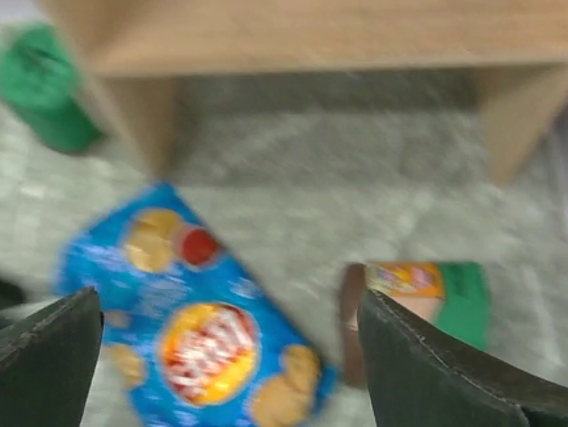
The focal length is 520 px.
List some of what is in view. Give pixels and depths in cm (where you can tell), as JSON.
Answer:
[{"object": "chip bag", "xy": [210, 359], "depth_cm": 48.4}, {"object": "tipped green roll", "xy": [426, 306]}]

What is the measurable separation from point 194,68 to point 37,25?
0.27m

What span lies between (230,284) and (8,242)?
28.4cm

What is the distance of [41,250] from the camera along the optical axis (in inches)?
22.89

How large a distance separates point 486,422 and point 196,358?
44.4 cm

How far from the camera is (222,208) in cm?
59.0

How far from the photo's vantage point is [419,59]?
40.2 cm

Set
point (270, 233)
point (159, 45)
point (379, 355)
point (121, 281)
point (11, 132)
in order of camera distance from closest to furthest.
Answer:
point (379, 355) → point (159, 45) → point (121, 281) → point (270, 233) → point (11, 132)

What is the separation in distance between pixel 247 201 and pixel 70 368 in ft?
1.56

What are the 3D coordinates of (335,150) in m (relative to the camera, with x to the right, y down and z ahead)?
(0.059, -0.073, 0.614)

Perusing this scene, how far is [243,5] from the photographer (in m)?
0.43

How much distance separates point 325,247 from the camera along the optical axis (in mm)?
564

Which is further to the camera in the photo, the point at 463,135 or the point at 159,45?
the point at 463,135

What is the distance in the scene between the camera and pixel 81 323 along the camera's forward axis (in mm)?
128

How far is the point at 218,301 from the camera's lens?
50.7 cm

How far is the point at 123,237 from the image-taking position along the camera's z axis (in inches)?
21.11

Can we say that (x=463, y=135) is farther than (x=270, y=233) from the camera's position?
Yes

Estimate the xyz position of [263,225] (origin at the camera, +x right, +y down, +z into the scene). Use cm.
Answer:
(-2.4, 1.4, 57.9)
